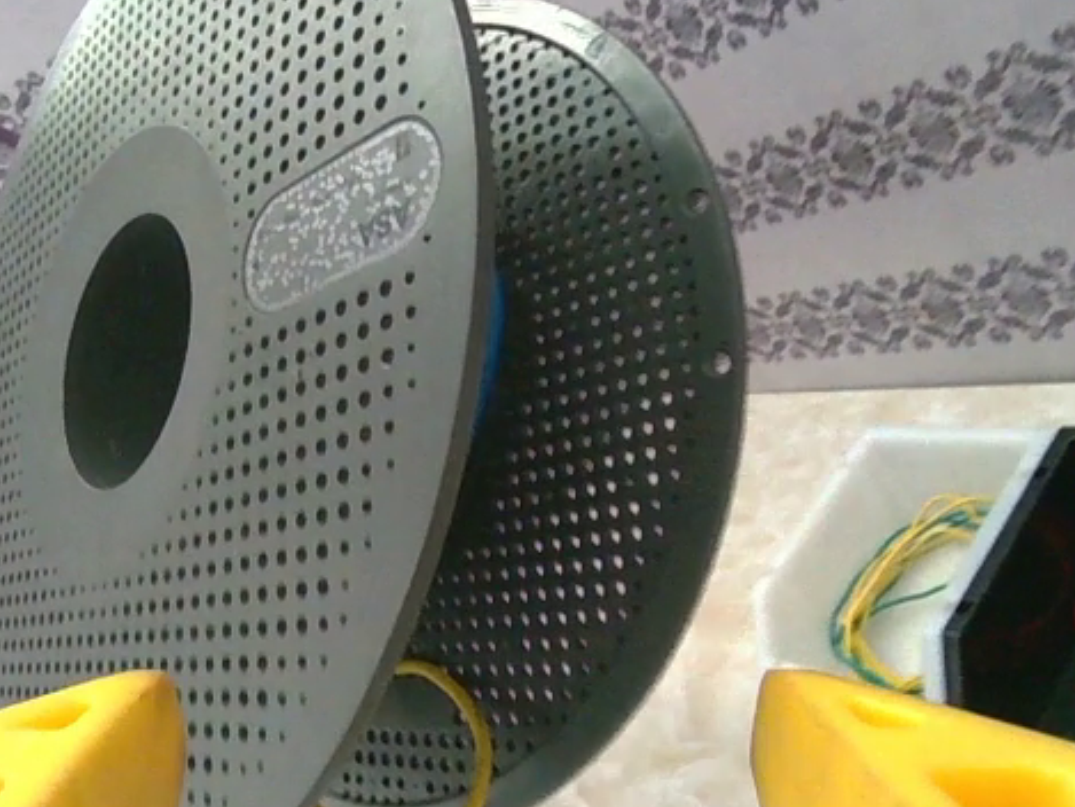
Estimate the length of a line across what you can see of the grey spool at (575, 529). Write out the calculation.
True size ≈ 14.0 cm
Edge pixels: (550, 791), (622, 45)
Size in the image = √((622 − 550)² + (791 − 45)²) = 749 px
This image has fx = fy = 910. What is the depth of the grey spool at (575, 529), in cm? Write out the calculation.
Depth = focal length × true size ÷ size in the image = 910 × 14.0 ÷ 749 = 17.0 cm
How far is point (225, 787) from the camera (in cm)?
12.8
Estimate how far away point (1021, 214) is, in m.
0.550
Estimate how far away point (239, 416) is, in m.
0.142
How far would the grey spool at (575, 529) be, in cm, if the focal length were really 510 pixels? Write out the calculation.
Depth = focal length × true size ÷ size in the image = 510 × 14.0 ÷ 749 = 9.5 cm
